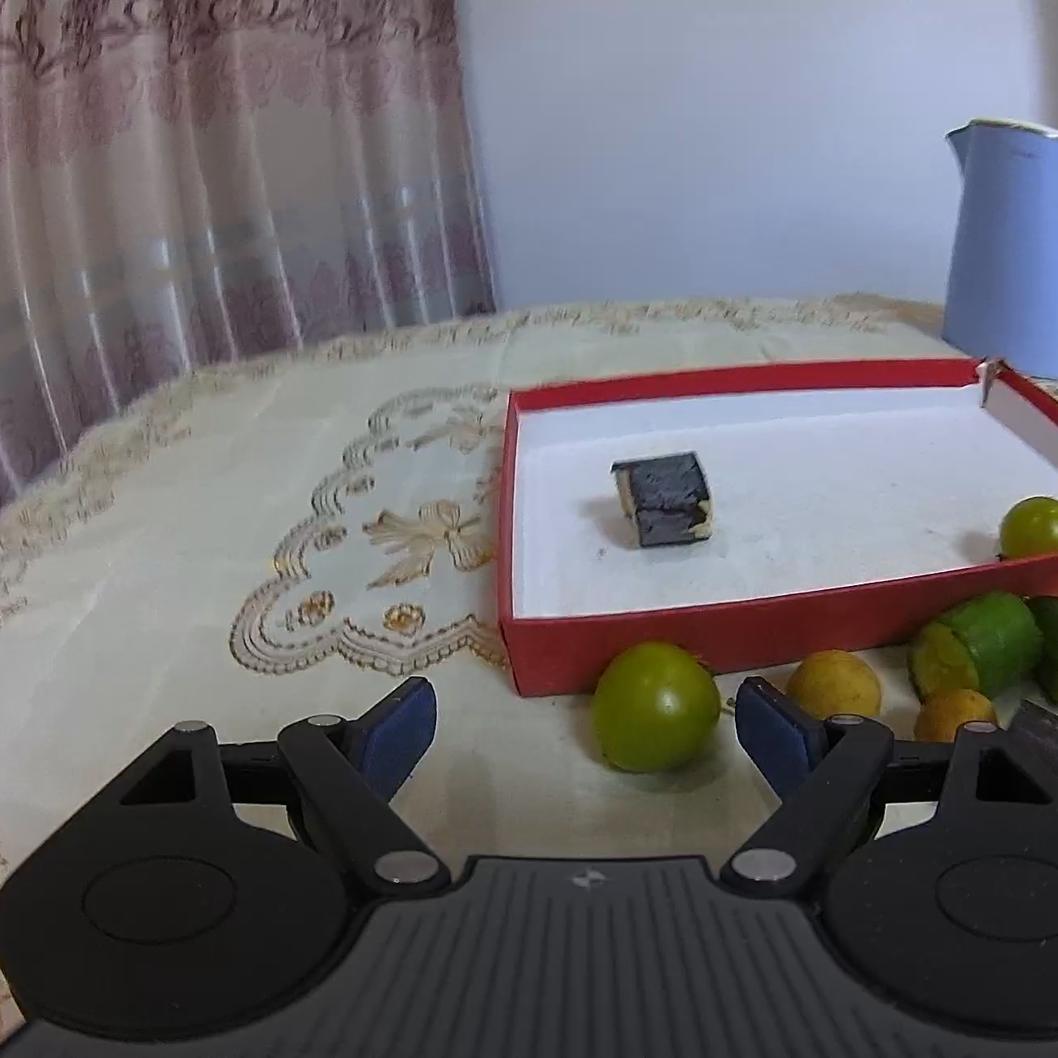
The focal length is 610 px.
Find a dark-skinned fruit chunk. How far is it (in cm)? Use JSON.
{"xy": [663, 497], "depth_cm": 22.6}
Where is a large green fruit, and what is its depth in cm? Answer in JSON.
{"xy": [657, 705], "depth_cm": 14.9}
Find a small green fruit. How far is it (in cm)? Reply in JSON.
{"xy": [1038, 528], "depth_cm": 19.2}
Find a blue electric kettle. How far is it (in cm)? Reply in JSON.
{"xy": [1028, 245], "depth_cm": 36.6}
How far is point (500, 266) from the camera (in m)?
1.255
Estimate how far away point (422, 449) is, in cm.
34.9
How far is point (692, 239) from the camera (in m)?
1.085
